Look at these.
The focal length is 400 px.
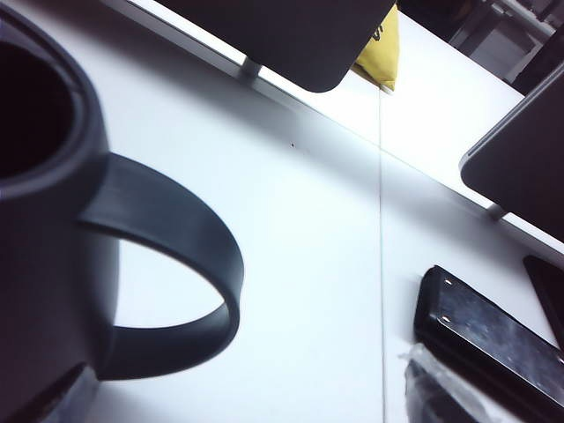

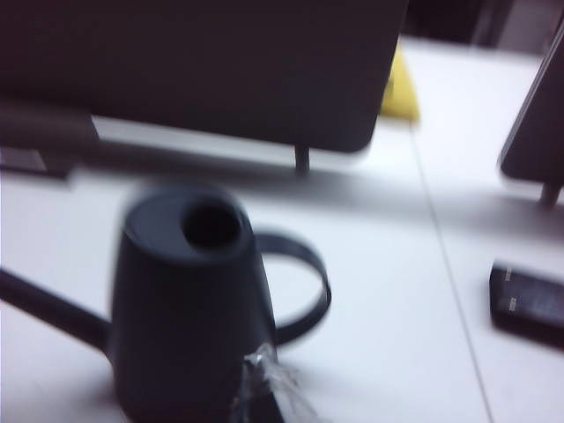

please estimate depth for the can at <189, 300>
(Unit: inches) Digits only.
10.2
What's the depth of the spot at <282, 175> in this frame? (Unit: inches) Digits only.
25.1
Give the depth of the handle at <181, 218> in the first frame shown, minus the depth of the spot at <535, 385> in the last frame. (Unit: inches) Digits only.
-10.6
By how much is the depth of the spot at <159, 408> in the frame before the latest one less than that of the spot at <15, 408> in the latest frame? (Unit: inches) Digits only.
4.4
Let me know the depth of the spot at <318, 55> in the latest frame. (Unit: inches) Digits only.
20.8
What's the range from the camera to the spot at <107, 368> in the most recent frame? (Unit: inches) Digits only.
14.6
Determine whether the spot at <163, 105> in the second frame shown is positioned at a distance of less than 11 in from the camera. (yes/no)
No
